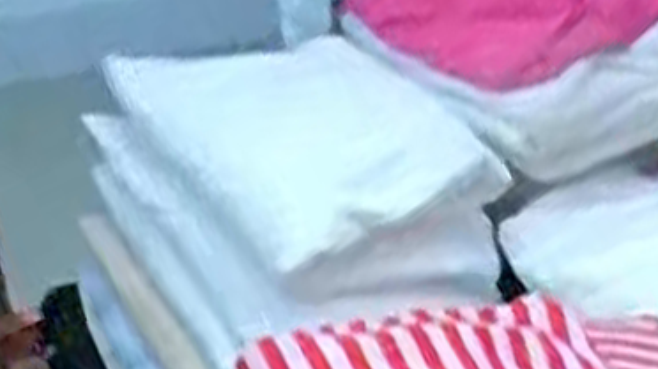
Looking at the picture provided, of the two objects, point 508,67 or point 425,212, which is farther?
point 508,67

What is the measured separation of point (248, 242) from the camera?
32.09 inches

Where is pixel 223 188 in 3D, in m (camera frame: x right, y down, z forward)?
(-0.066, 0.002, 0.827)

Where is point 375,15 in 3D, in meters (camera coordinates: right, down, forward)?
(0.034, -0.124, 0.963)

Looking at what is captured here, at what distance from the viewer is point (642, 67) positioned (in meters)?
0.864

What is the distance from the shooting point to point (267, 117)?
2.769 feet

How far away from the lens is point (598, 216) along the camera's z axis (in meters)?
0.847

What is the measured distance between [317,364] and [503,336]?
96 millimetres

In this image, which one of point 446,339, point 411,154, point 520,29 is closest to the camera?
point 446,339

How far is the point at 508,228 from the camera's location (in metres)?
0.860

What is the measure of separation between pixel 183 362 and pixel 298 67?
0.214 meters

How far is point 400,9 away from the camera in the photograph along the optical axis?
96.1 centimetres

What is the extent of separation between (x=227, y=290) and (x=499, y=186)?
0.183 meters

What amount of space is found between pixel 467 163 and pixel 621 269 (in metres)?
0.118

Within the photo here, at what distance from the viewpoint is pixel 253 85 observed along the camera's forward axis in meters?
0.877

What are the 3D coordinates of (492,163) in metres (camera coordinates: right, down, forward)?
(0.102, -0.013, 0.820)

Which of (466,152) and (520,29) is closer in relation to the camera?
(466,152)

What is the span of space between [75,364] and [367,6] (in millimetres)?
345

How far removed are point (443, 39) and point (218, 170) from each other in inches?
8.58

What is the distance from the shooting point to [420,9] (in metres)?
0.962

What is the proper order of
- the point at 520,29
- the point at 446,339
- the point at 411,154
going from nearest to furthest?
the point at 446,339 < the point at 411,154 < the point at 520,29

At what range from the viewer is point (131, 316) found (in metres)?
0.901
